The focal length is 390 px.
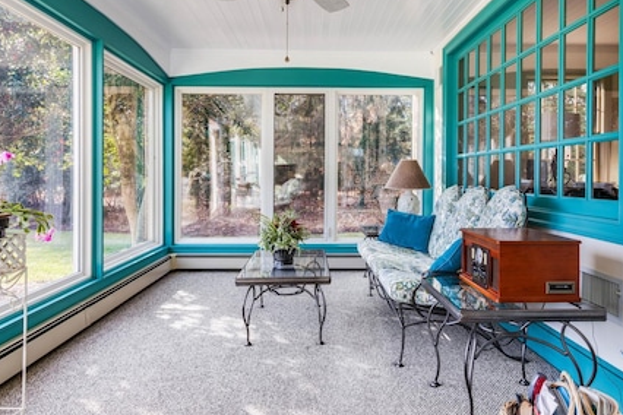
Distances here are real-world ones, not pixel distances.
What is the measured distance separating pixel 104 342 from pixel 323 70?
3.78 m

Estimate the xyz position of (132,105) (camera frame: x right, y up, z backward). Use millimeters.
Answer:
(-1919, 1099, -4224)

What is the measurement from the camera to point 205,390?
2159 mm

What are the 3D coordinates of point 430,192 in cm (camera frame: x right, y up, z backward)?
(148, 20, -484)

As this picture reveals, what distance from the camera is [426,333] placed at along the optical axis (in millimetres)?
2994

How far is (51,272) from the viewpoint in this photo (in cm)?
288

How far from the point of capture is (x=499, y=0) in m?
3.00

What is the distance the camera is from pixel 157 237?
4899 millimetres

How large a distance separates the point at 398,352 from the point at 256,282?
3.45ft

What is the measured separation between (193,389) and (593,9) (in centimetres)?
304

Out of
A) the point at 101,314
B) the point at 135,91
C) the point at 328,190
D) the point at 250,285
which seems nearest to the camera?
the point at 250,285

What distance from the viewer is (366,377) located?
229cm

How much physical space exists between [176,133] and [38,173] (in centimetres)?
238

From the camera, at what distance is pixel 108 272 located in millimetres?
3490

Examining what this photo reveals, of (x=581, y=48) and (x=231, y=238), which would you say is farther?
(x=231, y=238)

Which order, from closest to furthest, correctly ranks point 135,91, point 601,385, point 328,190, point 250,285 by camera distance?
point 601,385, point 250,285, point 135,91, point 328,190

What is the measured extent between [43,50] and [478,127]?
143 inches

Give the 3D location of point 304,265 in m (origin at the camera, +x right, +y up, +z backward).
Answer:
(-0.05, -0.45, -3.11)

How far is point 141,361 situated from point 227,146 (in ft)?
10.2

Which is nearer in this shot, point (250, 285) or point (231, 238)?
point (250, 285)

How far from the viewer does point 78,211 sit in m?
3.17

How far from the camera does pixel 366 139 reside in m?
5.07

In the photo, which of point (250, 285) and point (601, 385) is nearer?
point (601, 385)
